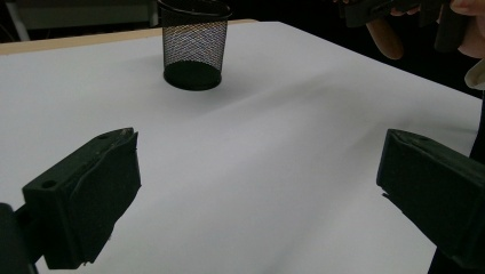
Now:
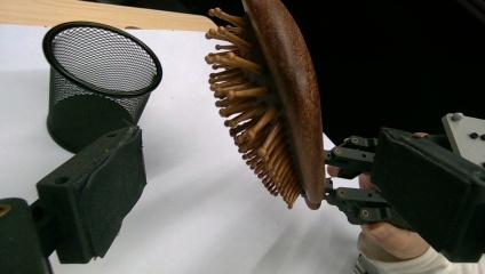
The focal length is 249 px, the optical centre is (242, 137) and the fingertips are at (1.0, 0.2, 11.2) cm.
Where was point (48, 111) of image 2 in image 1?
[164, 69]
